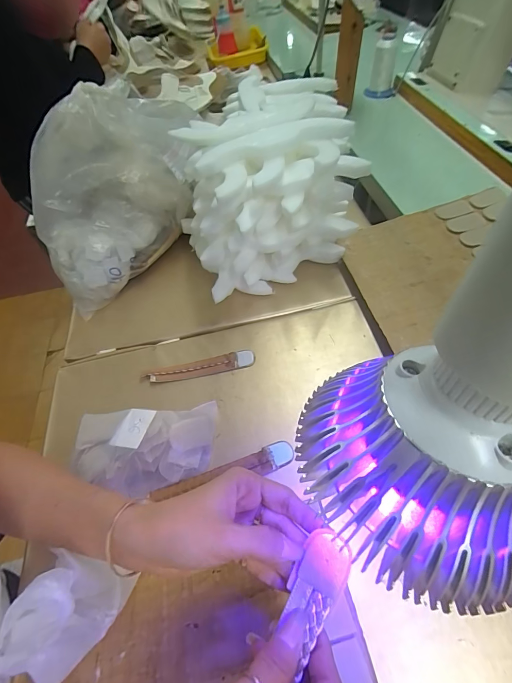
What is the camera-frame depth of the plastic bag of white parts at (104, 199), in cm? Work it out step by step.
Edges: (89, 83), (89, 318)
Actual span across the line of sight ≈ 36.4 cm
Span in pixels = 318 − 83 = 235 px
Focal length ≈ 330 px
Depth = focal length × actual span ÷ span in pixels = 330 × 36.4 ÷ 235 = 51.1 cm
